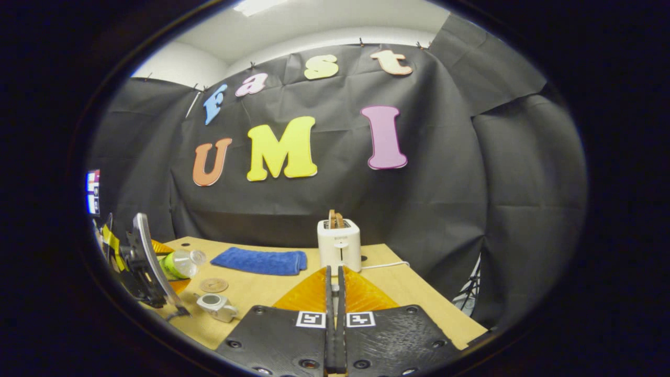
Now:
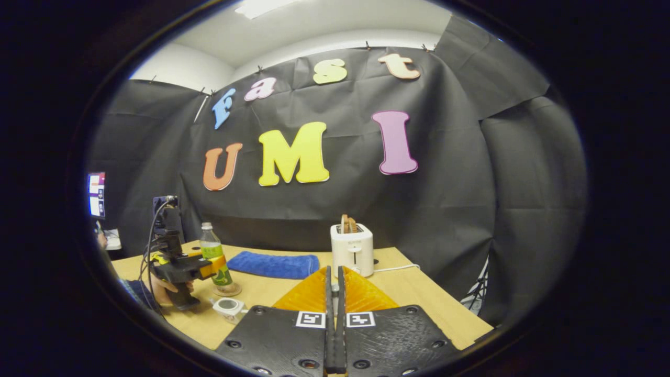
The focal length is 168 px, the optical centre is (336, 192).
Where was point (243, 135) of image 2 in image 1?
[232, 131]
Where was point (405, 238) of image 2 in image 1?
[394, 234]
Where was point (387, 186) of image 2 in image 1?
[375, 181]
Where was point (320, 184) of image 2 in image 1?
[308, 179]
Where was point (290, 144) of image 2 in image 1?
[278, 139]
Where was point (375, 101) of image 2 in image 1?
[365, 96]
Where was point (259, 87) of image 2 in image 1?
[251, 83]
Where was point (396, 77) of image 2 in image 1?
[388, 73]
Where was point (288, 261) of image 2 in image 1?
[275, 257]
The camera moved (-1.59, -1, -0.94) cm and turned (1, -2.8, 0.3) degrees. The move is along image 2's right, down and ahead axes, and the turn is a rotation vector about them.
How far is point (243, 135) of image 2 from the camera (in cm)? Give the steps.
Same point in image 1: (232, 131)
Lens distortion: too large to triangulate
Depth ≈ 76.9 cm
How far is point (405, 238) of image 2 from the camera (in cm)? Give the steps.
Same point in image 1: (394, 234)
Lens distortion: too large to triangulate
Depth ≈ 62.4 cm
